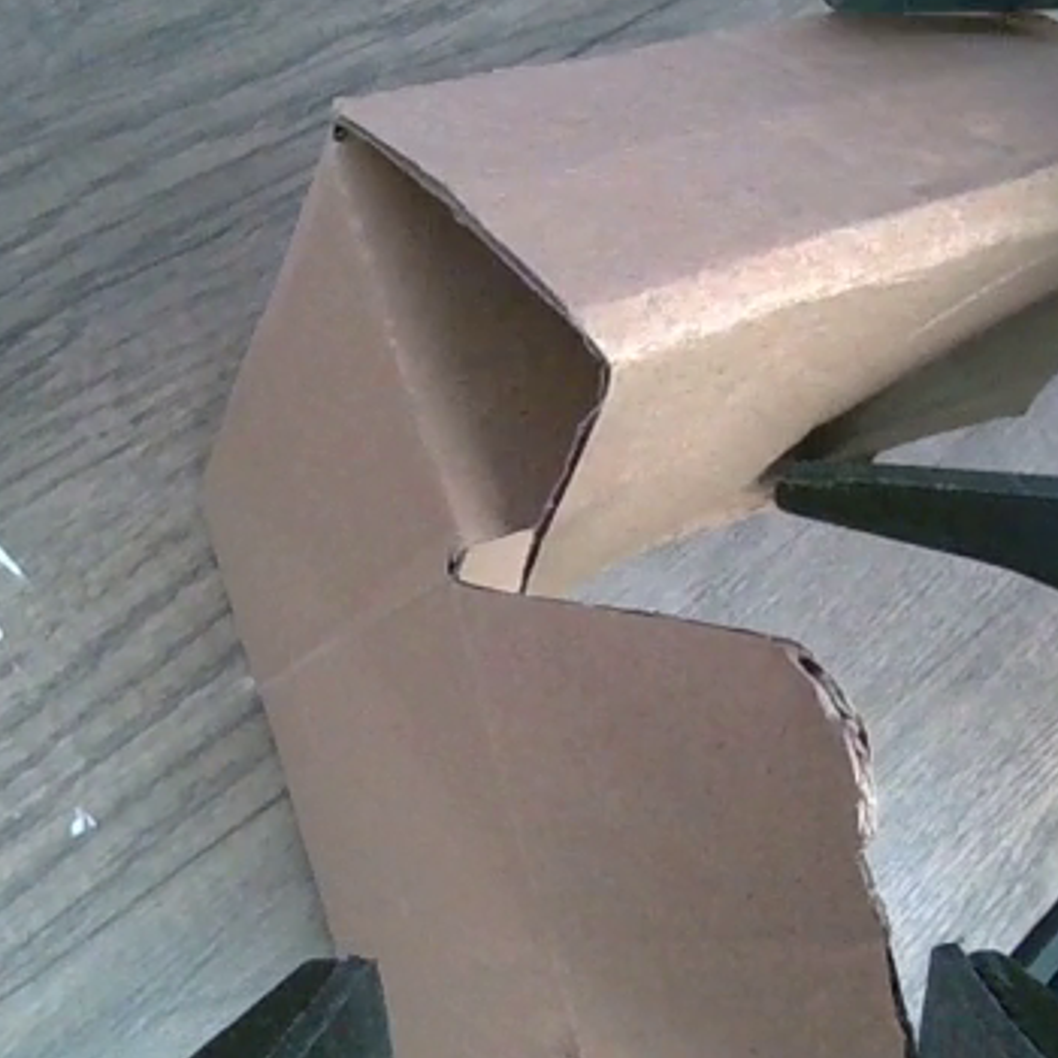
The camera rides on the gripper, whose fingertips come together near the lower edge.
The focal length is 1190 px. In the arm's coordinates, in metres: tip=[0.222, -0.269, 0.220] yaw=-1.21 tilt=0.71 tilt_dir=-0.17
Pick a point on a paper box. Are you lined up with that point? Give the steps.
Paper box: pixel (581, 291)
Going straight down, the gripper lands at: (321, 876)
Offset right in the picture ≈ -0.007 m (measured in the arm's xy plane; from this camera angle, the point appears right of the landing spot)
Offset up in the picture ≈ 0.060 m
Picture right, in the arm's axes = (cos(yaw), sin(yaw)) = (cos(-1.21), sin(-1.21)) = (0.353, -0.936)
Picture up, in the arm's axes = (-sin(yaw), cos(yaw)) = (0.936, 0.353)
Move = offset right × picture right + offset up × picture up = -0.007 × (0.353, -0.936) + 0.060 × (0.936, 0.353) = (0.054, 0.028) m
Target = tip + move = (0.222, -0.269) + (0.054, 0.028) = (0.276, -0.241) m
Length of the move = √(0.054² + 0.028²) = 0.061 m
Lined up (within 0.02 m)? 0.061 ≥ 0.02, so no
